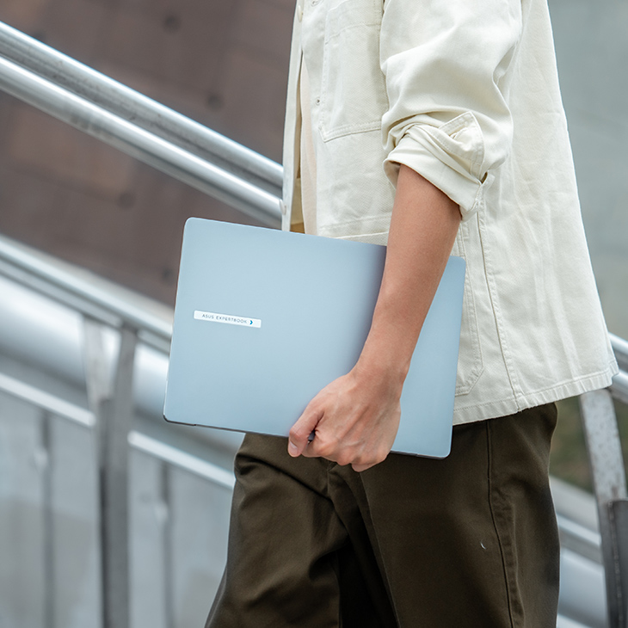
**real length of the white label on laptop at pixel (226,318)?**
2.8 in

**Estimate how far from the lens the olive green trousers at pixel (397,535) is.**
49.3 in

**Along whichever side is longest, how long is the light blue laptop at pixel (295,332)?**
12.1 in

